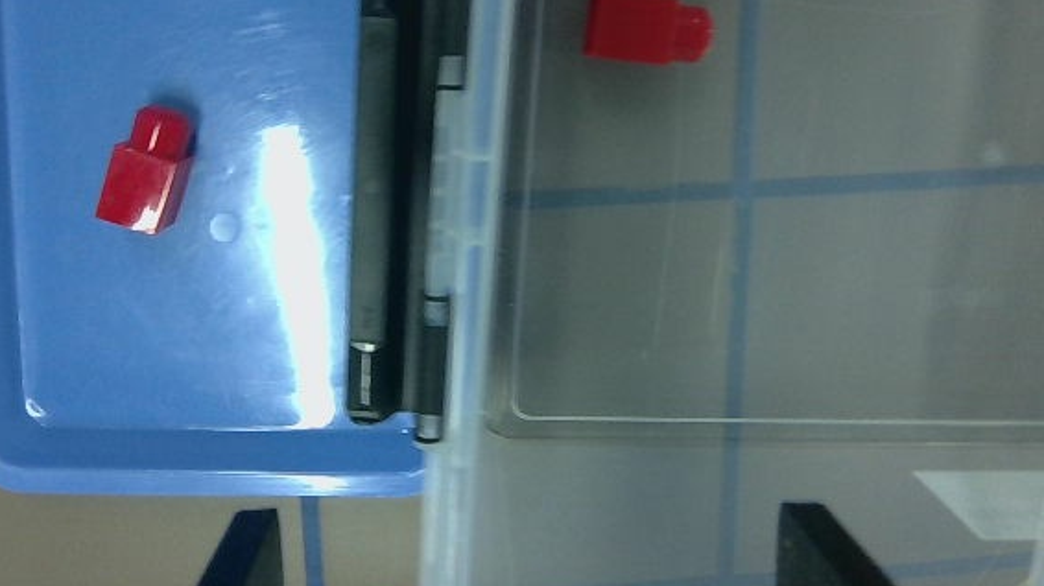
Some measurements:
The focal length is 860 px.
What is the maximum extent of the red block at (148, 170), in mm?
61 millimetres
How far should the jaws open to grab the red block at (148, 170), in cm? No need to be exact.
4 centimetres
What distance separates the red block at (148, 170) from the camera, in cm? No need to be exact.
41 centimetres
